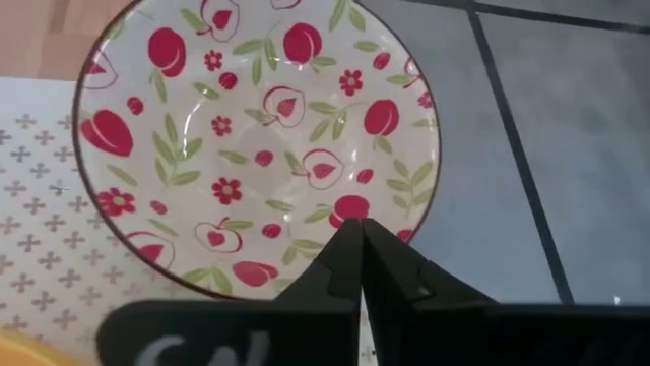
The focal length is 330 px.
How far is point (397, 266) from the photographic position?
0.232 feet

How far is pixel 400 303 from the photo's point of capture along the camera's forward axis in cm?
6.1

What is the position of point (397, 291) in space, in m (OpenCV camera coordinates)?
(0.015, 0.021, 0.063)

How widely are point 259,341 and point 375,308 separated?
5.1cm

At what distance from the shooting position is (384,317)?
0.236ft

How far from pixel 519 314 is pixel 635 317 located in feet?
0.038

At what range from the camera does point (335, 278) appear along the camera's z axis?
6.5cm

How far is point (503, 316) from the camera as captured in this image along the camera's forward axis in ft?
0.111

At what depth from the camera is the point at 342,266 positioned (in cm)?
7.0

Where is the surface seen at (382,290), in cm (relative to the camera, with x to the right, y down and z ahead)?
(1.4, 2.3, 7.3)

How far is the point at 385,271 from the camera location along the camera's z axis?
0.231 feet

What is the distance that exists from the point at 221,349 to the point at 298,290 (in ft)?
0.091

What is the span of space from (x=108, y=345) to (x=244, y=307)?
0.050 feet

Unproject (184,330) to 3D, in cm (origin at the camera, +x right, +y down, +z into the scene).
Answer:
(-1.4, 1.5, 3.4)

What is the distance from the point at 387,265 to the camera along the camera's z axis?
7.1cm

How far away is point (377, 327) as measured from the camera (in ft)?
0.256
